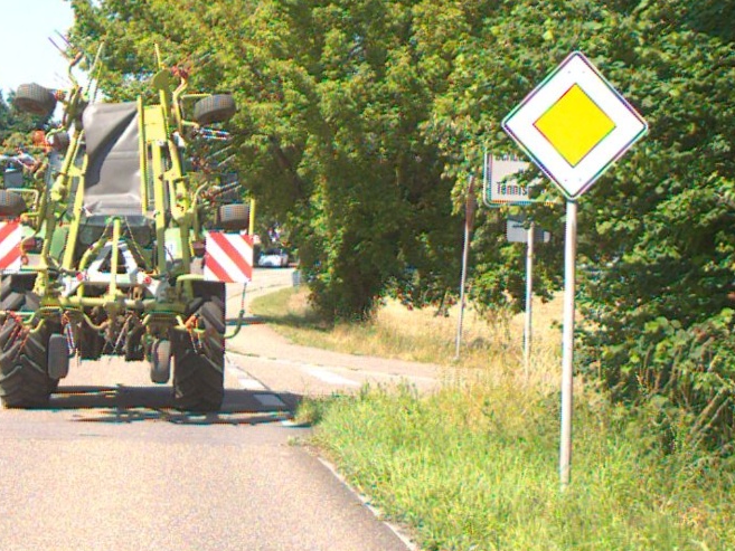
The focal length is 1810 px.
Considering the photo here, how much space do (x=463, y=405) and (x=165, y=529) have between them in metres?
7.42

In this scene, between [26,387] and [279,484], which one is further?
[26,387]

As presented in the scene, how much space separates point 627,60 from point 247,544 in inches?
196

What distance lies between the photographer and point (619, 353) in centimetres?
1464

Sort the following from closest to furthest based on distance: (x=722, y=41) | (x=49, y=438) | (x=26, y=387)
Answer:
(x=722, y=41)
(x=49, y=438)
(x=26, y=387)

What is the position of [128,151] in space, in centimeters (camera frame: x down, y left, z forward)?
(-104, 210, 1578)

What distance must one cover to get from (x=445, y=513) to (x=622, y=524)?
111cm

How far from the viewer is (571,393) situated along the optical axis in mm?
16091

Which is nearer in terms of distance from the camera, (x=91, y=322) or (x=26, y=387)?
(x=91, y=322)

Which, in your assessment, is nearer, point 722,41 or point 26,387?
point 722,41

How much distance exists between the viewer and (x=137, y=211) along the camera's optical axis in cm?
1571

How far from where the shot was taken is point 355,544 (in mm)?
9781

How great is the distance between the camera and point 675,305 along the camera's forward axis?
12.7 metres

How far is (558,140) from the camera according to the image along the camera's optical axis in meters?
10.5

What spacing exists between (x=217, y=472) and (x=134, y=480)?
0.78 metres

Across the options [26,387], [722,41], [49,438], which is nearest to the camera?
[722,41]

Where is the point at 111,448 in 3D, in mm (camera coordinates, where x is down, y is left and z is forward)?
(1326, 2051, 14362)

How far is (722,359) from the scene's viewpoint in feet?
37.5

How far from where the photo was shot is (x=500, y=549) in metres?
9.06

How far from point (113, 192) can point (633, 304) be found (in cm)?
459

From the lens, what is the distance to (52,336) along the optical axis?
16.0 metres

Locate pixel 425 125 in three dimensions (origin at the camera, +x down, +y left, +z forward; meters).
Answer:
(-2.95, -1.18, 37.82)

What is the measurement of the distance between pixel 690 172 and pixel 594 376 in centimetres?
354
